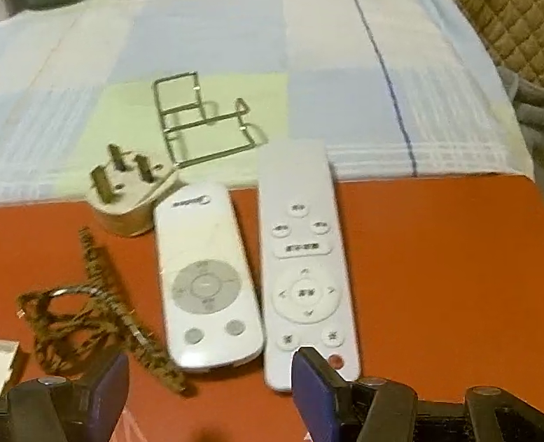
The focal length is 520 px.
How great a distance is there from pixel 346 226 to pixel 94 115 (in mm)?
213

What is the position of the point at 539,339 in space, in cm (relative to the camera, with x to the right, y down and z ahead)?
(12.8, 5.5, 22.2)

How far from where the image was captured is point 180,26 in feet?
1.541

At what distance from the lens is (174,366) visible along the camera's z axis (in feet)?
0.719

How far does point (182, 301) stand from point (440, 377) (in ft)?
0.396

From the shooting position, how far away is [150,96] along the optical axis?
38.5 cm

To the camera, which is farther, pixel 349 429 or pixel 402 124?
pixel 402 124

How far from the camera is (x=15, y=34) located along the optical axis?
509 mm

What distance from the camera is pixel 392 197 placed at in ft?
0.961

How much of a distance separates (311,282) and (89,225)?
0.139 meters

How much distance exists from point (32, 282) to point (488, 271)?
0.243 m

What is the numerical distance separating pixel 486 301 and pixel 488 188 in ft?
0.274

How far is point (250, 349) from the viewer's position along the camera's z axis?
216 mm

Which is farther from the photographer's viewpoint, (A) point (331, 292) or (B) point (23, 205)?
(B) point (23, 205)

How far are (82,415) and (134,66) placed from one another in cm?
38.1

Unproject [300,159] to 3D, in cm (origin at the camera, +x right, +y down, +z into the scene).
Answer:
(1.6, -3.5, 29.4)

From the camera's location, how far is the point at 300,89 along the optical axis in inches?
14.85

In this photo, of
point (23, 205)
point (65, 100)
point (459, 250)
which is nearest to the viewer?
point (459, 250)

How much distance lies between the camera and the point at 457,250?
0.263 metres

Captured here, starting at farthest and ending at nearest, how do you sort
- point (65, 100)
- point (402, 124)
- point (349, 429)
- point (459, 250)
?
point (65, 100)
point (402, 124)
point (459, 250)
point (349, 429)

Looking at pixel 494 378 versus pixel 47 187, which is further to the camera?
pixel 47 187

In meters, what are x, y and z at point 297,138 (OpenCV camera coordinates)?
(0.017, -0.053, 0.336)

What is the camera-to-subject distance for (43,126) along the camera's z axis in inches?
14.62
